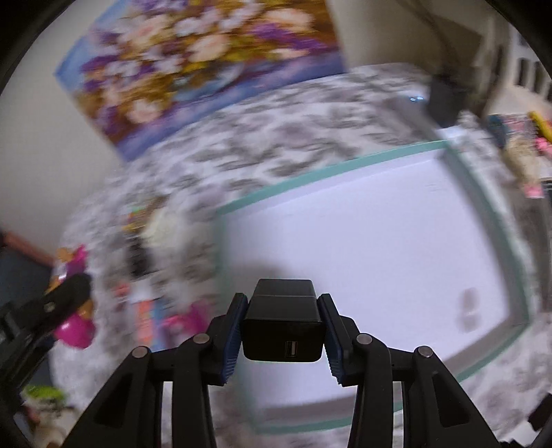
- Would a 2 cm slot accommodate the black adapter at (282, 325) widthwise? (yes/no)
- no
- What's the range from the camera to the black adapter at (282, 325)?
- ~9.0 cm
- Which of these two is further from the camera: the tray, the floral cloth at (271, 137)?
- the floral cloth
